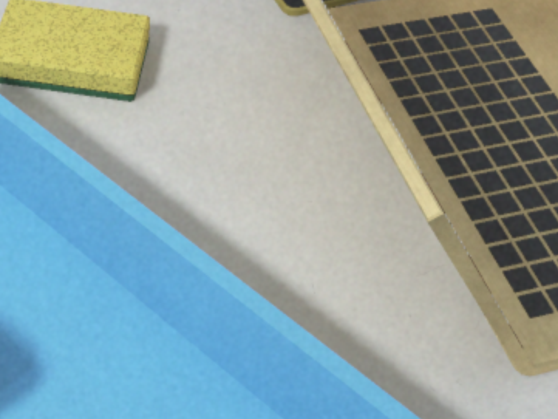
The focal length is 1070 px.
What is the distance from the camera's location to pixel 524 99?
771 mm

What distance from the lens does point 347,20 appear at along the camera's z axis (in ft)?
2.644

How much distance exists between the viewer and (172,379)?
603mm

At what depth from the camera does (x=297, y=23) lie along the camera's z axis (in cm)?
81.6

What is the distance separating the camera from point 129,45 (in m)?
0.742

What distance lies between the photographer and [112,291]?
0.636m

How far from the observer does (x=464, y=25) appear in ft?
2.678
